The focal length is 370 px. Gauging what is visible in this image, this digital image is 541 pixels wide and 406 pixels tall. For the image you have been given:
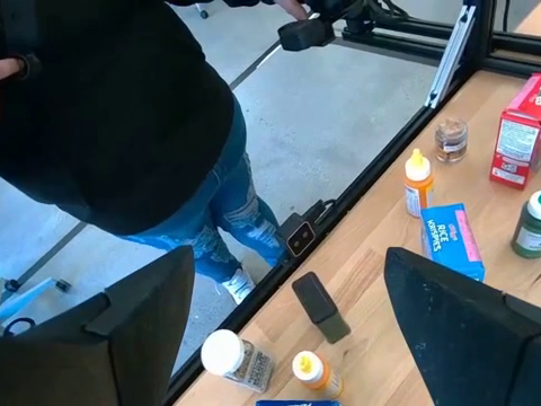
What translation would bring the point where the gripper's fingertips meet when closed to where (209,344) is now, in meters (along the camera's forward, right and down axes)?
(0.276, -0.072, 0.132)

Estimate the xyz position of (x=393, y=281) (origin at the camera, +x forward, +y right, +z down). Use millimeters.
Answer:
(101, 34, 21)

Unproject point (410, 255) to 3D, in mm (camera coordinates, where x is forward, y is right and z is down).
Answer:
(97, 37, 14)

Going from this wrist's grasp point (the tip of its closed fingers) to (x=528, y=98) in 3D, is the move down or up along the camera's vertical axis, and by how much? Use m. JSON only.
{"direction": "up", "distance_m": 0.132}

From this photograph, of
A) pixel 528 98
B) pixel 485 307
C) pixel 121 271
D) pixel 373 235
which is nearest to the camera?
pixel 485 307

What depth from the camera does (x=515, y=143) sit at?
42.4 centimetres

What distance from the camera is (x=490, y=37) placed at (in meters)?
0.59

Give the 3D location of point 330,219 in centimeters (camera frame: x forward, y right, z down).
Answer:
(54.9, 8.9, 2.4)

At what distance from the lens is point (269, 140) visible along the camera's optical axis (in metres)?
1.99

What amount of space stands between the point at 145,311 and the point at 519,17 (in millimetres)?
848

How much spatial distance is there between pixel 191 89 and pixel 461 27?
42.8 centimetres

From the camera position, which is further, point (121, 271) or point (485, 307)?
point (121, 271)

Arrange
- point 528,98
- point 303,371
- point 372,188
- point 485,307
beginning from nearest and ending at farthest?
point 485,307 → point 303,371 → point 528,98 → point 372,188

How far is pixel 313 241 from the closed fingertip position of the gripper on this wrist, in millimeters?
430

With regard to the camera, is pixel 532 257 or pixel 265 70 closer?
pixel 532 257

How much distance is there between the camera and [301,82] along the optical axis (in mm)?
2174

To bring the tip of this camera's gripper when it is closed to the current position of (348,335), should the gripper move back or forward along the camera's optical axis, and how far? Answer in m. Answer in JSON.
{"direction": "forward", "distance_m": 0.342}

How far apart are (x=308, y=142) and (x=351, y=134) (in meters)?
0.21

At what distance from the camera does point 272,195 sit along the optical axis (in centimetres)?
175.8

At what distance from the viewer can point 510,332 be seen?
62mm

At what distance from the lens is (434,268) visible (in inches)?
3.48

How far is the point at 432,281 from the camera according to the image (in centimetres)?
8.3

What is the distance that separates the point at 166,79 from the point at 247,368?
40.5 cm

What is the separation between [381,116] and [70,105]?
158.8 centimetres

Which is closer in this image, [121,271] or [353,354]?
[353,354]

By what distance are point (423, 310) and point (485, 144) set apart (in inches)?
21.18

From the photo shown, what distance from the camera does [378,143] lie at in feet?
5.62
